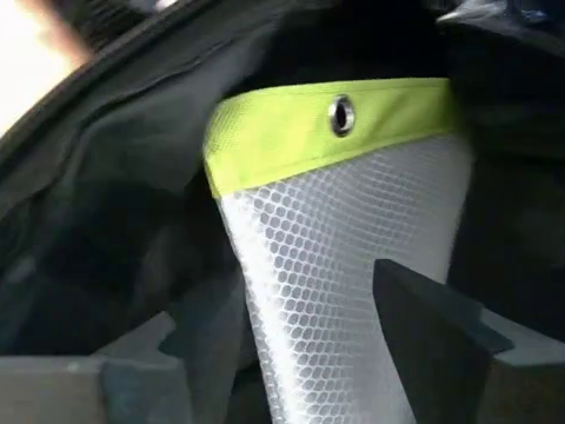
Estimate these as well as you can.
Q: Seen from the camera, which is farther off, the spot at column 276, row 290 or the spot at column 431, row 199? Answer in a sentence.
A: That would be the spot at column 431, row 199.
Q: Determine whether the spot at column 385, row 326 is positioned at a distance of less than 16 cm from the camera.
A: Yes
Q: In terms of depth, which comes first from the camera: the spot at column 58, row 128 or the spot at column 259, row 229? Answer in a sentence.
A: The spot at column 58, row 128 is nearer.
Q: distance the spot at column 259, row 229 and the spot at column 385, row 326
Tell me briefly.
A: ~4.2 cm
